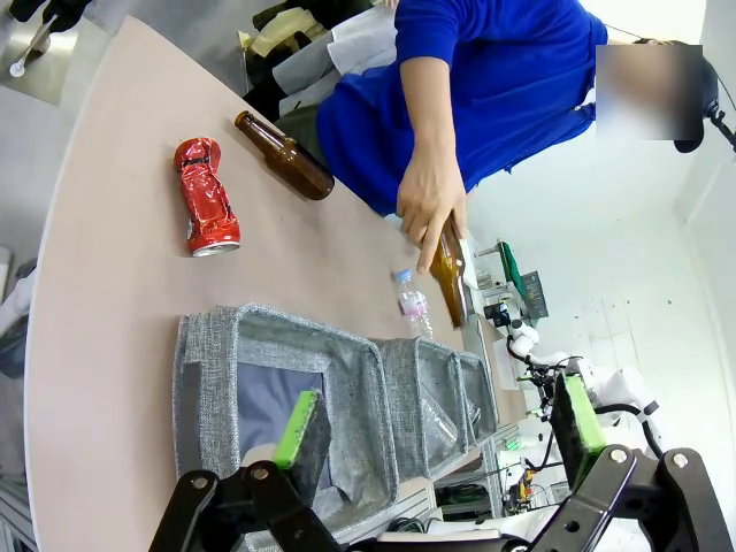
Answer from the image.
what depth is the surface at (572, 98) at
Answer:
739 millimetres.
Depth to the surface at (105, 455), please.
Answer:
The camera is 262 millimetres from the surface at (105, 455).
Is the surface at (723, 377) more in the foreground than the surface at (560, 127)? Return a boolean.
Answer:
False
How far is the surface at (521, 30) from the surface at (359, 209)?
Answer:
About 481 millimetres.
